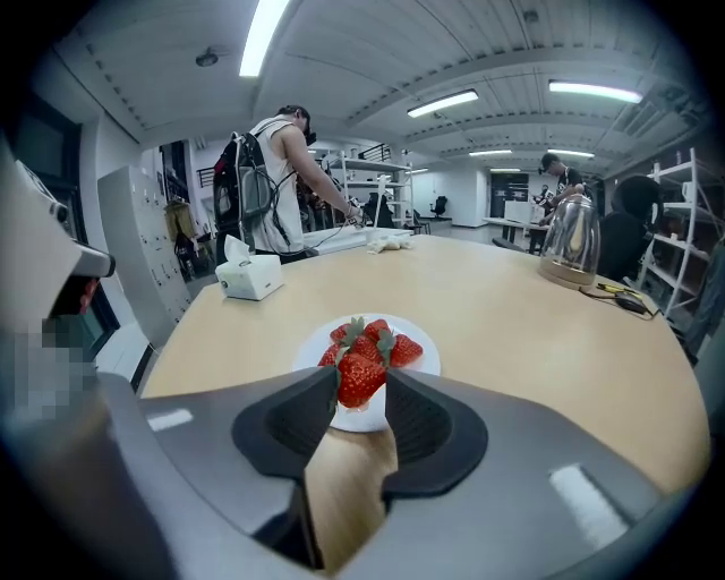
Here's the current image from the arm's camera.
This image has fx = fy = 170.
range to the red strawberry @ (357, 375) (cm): 9.9
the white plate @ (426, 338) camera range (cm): 18.5
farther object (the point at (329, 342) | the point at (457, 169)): point at (457, 169)
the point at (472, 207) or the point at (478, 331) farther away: point at (472, 207)
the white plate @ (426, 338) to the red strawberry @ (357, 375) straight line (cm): 11.5
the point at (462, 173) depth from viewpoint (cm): 447.2
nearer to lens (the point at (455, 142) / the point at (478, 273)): point at (478, 273)
